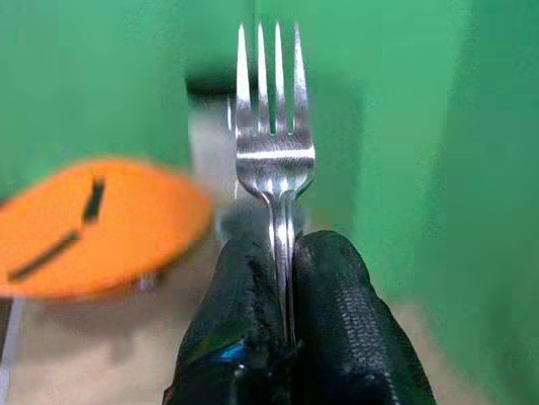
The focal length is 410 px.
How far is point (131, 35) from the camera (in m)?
0.511
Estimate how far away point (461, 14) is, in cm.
22.0
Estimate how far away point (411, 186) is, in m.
0.290
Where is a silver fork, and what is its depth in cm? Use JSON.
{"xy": [276, 162], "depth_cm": 11.6}
